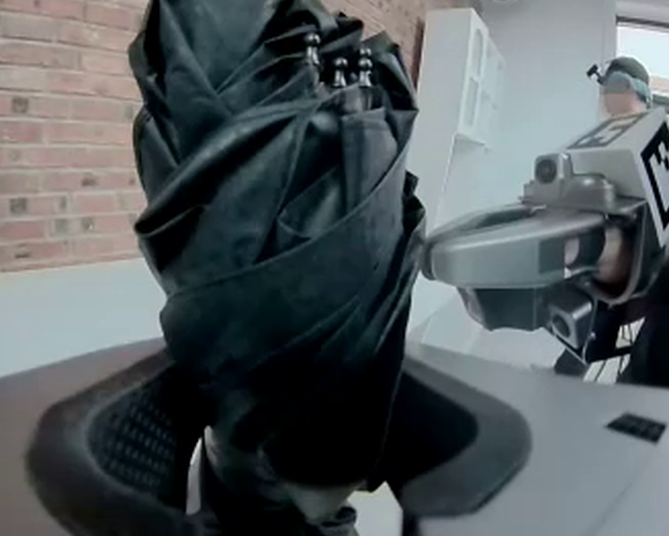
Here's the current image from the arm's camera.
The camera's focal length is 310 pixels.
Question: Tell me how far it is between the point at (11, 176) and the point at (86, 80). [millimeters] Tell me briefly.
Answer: roughly 287 mm

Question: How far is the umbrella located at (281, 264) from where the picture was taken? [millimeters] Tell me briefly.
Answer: About 72 mm from the camera.

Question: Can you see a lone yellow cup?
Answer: no

